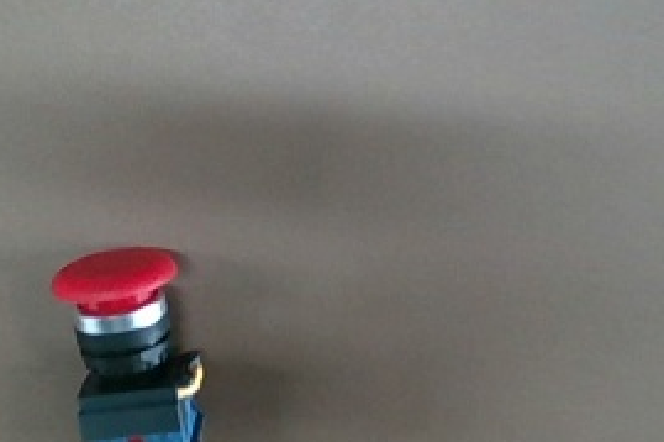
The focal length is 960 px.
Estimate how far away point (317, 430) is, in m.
0.326
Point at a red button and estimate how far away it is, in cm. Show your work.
Location: (109, 282)
Endpoints: (52, 291), (177, 273)
Apparent size = √((177 − 52)² + (291 − 273)²) = 126 px
True size ≈ 3.8 cm
Depth = focal length × true size / apparent size = 960 × 3.8 / 126 = 29.0 cm
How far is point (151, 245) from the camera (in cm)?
31.2
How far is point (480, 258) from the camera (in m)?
0.312
